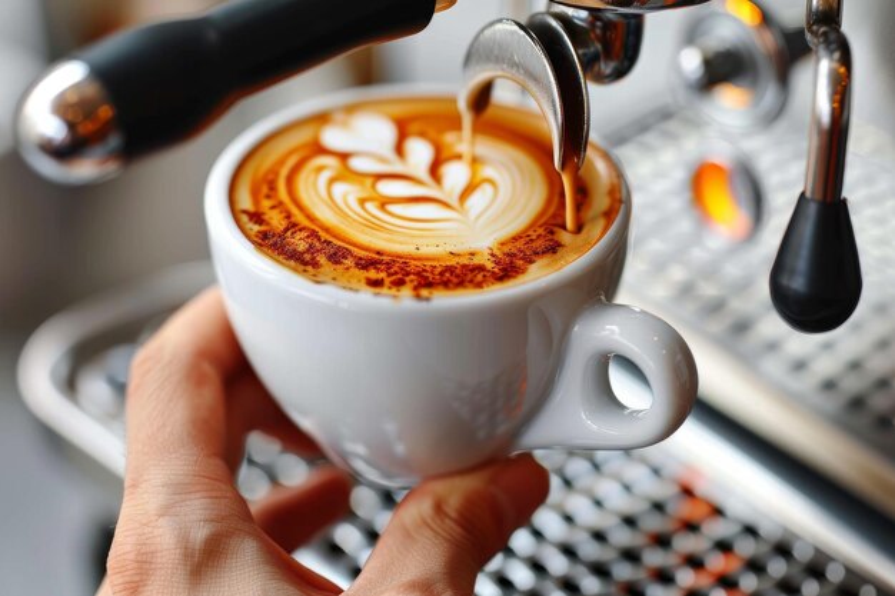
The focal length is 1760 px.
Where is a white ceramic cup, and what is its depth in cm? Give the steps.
Pixel: (446, 349)
Opposite edges: (223, 293), (691, 405)
Size in pixels = sqrt((691 - 223)^2 + (405 - 293)^2) = 481 px
True size ≈ 10.7 cm
Depth = focal length * true size / size in pixels = 1760 * 10.7 / 481 = 39.2 cm
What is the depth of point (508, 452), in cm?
42.3
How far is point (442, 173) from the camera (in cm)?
43.3
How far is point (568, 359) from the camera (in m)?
0.40
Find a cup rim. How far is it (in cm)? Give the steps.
Pixel: (368, 298)
Opposite edges: (208, 183), (605, 257)
Size in pixels = sqrt((605 - 208)^2 + (257 - 183)^2) = 404 px
True size ≈ 9.2 cm
Depth = focal length * true size / size in pixels = 1760 * 9.2 / 404 = 40.1 cm
